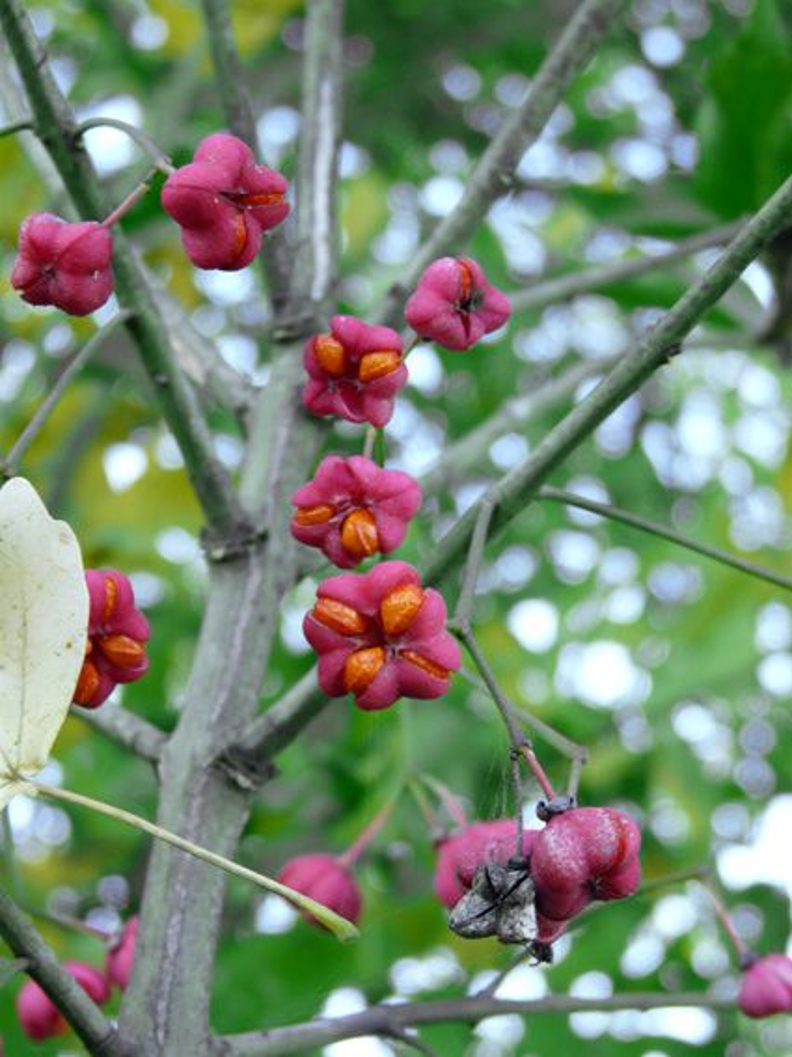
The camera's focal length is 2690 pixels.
The leaf stem located at (204, 854) and the pink capsule with split lobes located at (381, 636): distance?
3.1 cm.
is the camera less than 35 cm away from the pink capsule with split lobes located at (381, 636)
Return a boolean.
True
Tell me the distance between the camera and the leaf stem located at (204, 854).
21.7 cm.
Is point (226, 250) located more distant from the camera compared to point (241, 537)? Return a boolean.
False
camera to point (388, 515) distance pls
24.9 cm.
Using depth, how far is point (241, 537) from point (211, 480)?
1.1 cm.
How far is point (388, 515) located from point (226, 250)?
2.9 cm.
Could you estimate how far point (211, 480) is from the camera?
27.6 cm.
